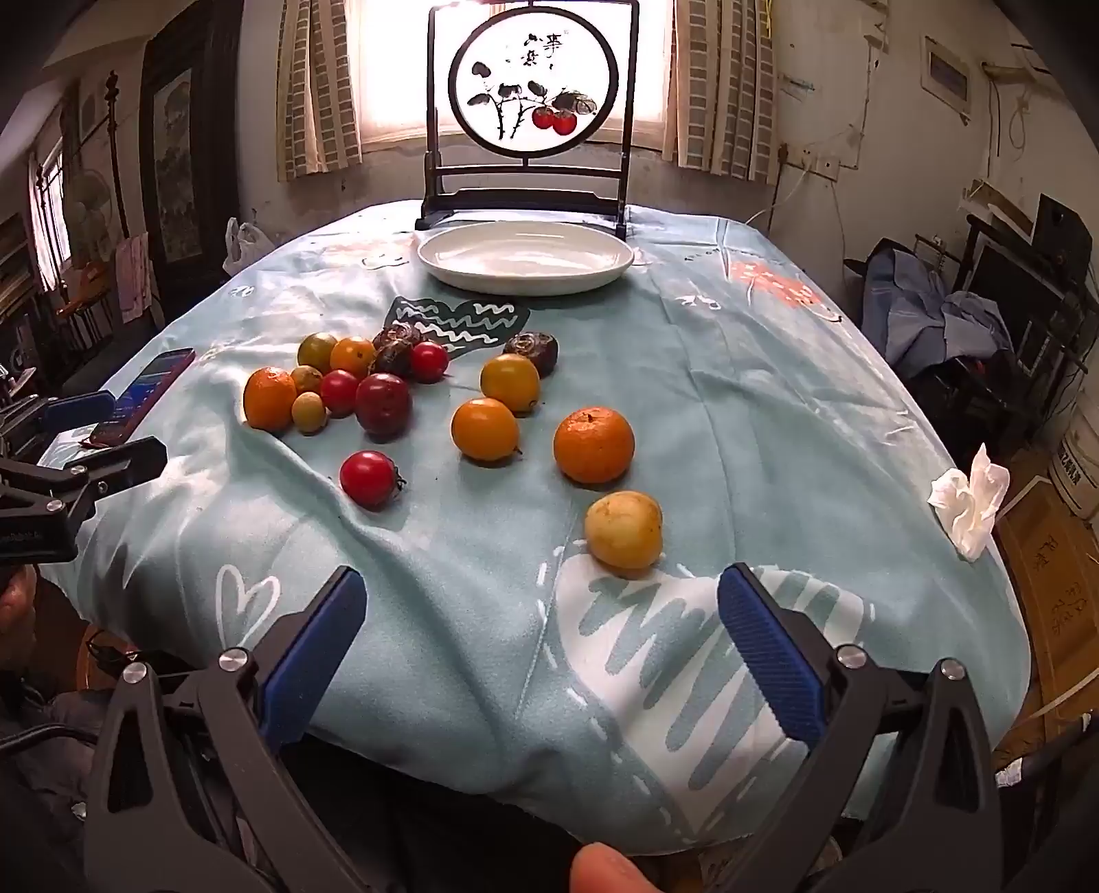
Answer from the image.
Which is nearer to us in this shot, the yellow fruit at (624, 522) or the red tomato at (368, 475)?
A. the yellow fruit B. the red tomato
A.
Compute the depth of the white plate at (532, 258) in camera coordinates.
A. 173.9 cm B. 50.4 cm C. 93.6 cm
B.
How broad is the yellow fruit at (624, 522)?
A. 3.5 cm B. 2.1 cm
A.
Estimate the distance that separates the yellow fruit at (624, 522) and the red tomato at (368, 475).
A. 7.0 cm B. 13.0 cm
B.
